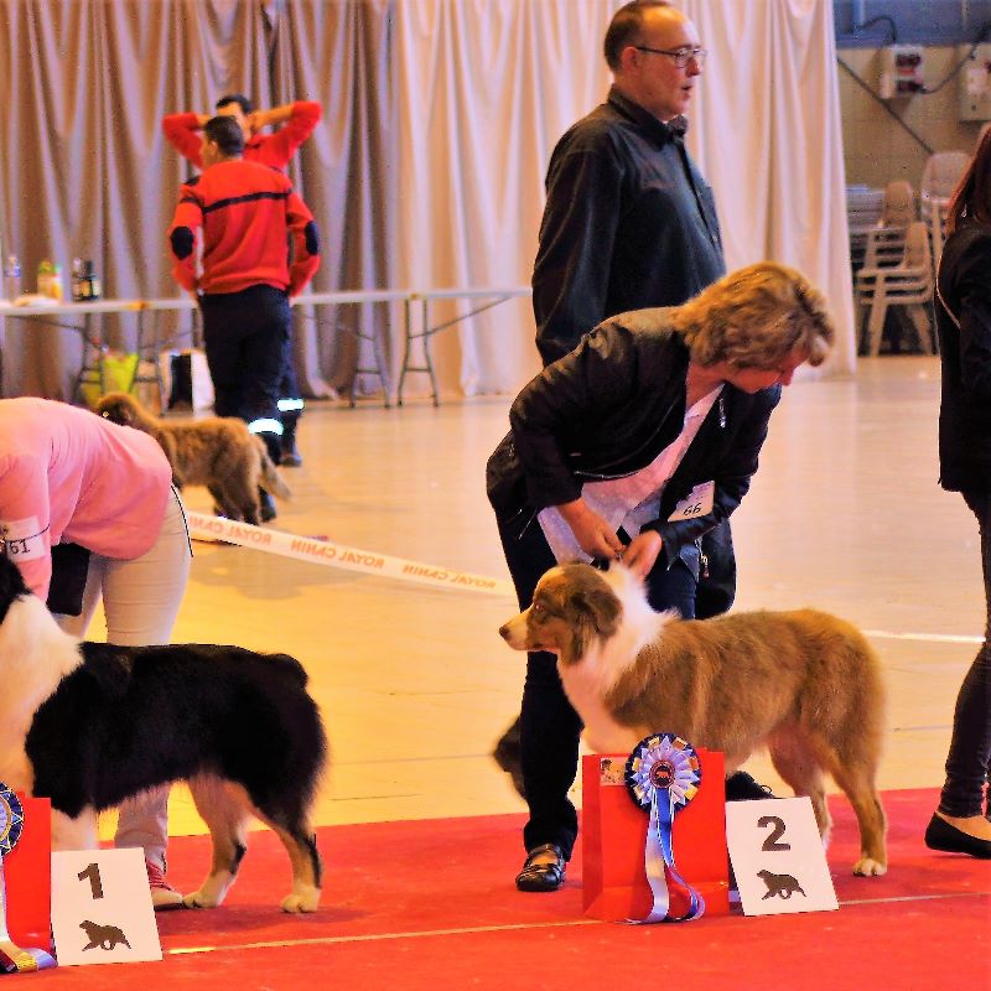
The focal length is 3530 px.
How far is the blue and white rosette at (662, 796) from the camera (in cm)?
642.8
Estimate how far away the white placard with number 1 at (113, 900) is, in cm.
619.2
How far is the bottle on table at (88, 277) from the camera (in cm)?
2764.4
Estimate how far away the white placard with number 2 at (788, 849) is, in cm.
663.1
